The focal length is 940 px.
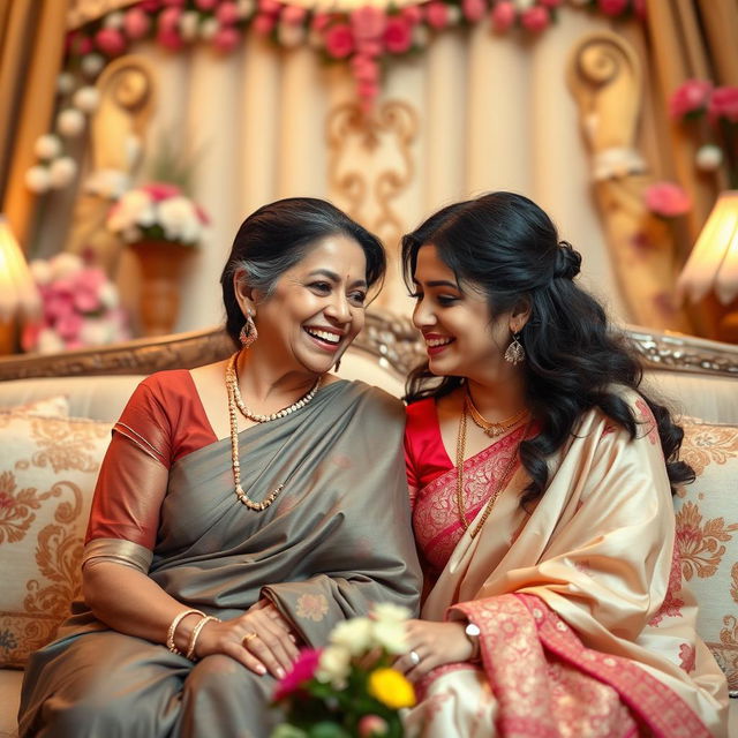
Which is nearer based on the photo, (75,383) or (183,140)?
(75,383)

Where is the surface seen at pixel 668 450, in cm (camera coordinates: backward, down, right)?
(-222, 19, 71)

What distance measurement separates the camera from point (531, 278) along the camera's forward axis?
83.0 inches

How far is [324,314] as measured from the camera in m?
2.12

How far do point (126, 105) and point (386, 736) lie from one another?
139 inches

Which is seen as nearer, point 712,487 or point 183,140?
point 712,487

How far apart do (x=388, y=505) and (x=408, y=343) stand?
930 mm

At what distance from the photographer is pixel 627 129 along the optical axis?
11.6 feet

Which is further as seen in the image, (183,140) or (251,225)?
(183,140)

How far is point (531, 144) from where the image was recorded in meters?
3.78

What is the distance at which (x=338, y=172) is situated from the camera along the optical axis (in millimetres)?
3916

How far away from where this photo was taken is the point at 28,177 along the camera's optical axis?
13.1ft

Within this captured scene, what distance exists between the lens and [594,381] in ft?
6.82

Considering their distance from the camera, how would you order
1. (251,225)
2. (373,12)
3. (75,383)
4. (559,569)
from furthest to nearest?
(373,12) → (75,383) → (251,225) → (559,569)

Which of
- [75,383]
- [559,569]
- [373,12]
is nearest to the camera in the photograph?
[559,569]

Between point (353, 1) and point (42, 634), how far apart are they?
2.76 m

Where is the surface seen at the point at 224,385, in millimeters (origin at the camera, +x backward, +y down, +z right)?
(-2205, 39, -339)

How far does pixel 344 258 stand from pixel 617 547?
2.82 feet

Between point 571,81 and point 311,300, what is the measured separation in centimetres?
207

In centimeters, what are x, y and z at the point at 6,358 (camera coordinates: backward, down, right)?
(-348, -4, -134)

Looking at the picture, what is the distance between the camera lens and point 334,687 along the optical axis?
1264 millimetres

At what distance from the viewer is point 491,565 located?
2.04 metres

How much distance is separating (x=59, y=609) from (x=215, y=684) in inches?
33.6
